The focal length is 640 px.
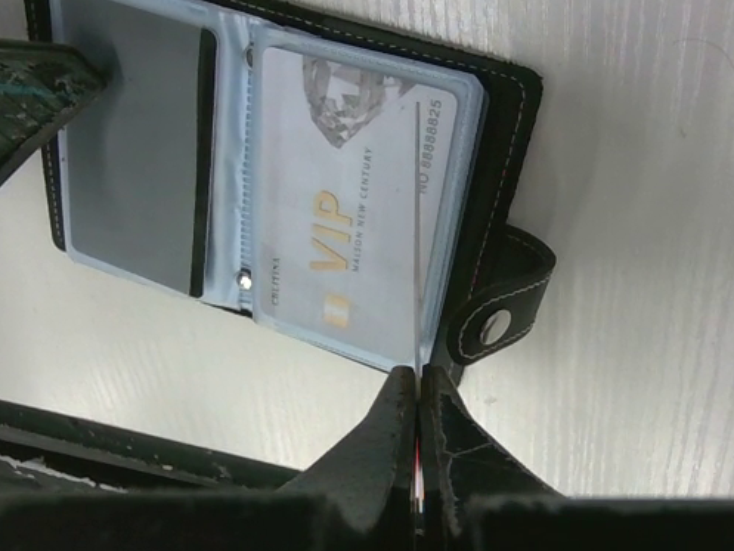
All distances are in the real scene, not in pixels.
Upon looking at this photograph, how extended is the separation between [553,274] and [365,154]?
0.06 metres

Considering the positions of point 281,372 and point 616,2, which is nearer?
point 616,2

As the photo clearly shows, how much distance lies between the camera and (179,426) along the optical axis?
0.28 meters

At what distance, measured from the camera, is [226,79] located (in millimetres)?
182

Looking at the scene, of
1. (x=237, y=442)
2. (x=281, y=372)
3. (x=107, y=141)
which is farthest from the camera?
(x=237, y=442)

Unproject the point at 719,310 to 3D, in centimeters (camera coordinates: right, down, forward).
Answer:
(9.2, 0.9, 15.9)

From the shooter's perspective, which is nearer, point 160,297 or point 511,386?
point 511,386

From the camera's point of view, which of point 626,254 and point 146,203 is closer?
point 626,254

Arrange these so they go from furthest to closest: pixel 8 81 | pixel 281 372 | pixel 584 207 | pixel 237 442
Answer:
1. pixel 237 442
2. pixel 281 372
3. pixel 8 81
4. pixel 584 207

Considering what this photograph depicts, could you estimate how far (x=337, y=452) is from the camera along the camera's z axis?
93 millimetres

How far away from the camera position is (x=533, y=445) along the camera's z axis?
20.4 cm

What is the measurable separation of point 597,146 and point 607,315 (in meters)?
0.05

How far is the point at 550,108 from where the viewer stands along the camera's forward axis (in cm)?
15.6

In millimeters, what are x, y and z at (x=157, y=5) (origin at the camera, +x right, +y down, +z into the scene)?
(-56, -73, 183)

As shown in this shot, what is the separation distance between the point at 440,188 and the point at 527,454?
3.86 inches

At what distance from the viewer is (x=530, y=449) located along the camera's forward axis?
0.676ft

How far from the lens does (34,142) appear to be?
194 millimetres

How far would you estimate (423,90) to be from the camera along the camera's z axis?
158mm

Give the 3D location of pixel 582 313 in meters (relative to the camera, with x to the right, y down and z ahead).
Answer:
(0.061, 0.011, 0.176)

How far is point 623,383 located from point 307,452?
0.425 feet

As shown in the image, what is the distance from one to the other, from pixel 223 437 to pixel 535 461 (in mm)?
134

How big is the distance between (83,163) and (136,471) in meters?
0.16

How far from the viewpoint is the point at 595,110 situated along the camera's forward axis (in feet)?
0.49
